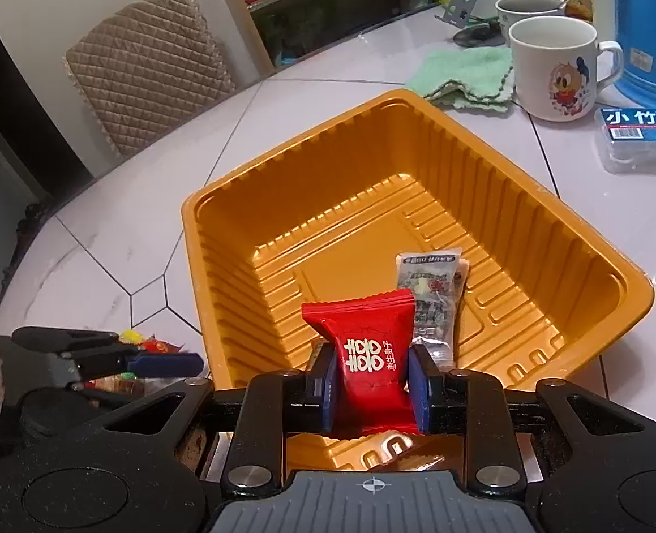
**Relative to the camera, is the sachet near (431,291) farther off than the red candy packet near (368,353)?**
yes

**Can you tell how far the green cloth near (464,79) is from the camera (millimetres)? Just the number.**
387

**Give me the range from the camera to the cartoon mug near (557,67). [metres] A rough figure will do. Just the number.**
0.29

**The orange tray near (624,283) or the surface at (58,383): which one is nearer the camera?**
orange tray near (624,283)

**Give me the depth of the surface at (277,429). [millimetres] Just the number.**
73

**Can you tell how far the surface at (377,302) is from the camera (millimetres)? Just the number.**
144

